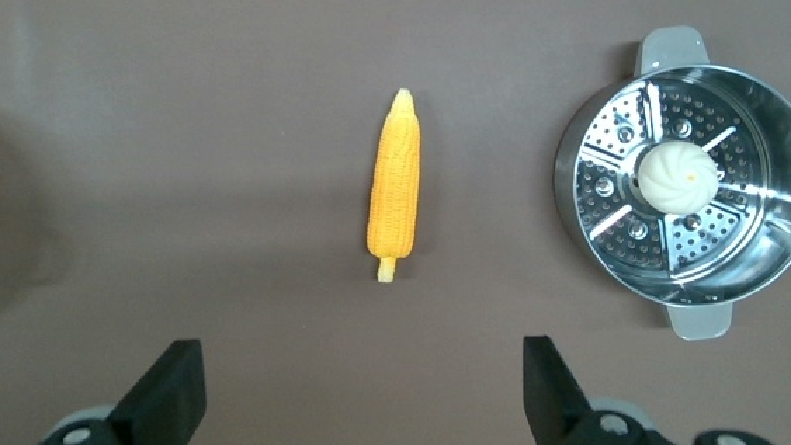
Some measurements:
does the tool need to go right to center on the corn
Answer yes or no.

yes

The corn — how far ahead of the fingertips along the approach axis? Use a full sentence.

The remaining forward travel before the fingers are even with the corn is 40.4 centimetres.

